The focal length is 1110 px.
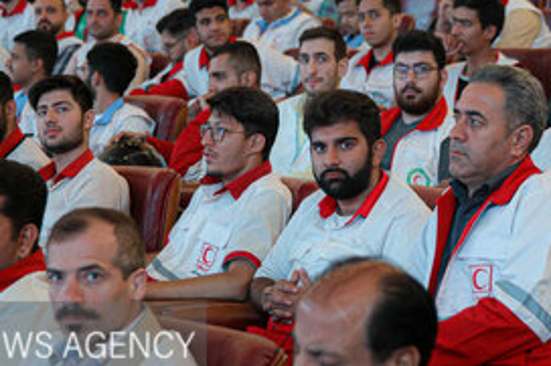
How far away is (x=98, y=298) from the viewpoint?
2.04 meters

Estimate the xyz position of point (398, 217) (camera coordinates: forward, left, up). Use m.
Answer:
(2.76, -0.31, -0.09)

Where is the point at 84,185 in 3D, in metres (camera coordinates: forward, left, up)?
(3.58, 0.60, 0.00)

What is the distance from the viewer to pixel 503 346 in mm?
2296

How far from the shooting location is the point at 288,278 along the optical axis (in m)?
2.92

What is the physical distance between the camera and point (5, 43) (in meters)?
7.88

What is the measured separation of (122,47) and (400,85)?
1731mm

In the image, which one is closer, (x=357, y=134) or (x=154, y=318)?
(x=154, y=318)

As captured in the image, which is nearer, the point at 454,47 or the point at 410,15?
the point at 454,47

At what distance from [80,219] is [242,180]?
1.20 metres

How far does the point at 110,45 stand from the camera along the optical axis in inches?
200

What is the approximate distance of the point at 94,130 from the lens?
4885 mm

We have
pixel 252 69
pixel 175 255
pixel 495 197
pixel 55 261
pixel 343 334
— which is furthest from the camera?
pixel 252 69

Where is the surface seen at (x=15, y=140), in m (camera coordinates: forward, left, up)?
(4.14, 0.94, 0.16)

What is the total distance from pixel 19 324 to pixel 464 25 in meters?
2.52

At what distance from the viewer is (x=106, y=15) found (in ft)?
20.4

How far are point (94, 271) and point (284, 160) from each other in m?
2.28

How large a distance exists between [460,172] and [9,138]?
2173mm

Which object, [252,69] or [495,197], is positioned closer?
[495,197]

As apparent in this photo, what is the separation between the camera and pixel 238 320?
9.54ft

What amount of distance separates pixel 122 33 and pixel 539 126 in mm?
4884

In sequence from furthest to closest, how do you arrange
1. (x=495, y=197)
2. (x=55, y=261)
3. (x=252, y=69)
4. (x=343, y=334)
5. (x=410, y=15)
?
(x=410, y=15) > (x=252, y=69) > (x=495, y=197) > (x=55, y=261) > (x=343, y=334)

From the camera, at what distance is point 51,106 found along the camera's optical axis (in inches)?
148
